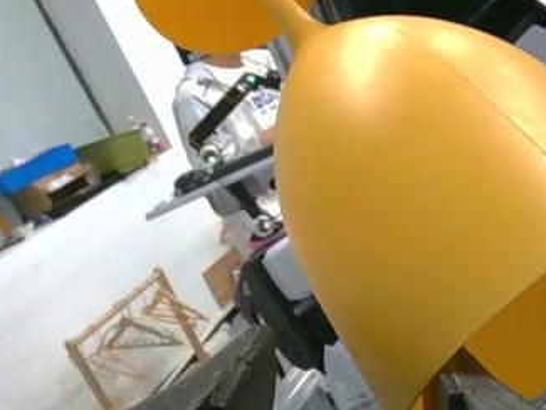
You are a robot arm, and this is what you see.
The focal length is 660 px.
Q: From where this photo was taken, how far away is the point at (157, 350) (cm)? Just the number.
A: 294.4
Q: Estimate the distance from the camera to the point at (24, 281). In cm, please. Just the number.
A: 269.3
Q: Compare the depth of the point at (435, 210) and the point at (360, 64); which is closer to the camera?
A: point at (435, 210)
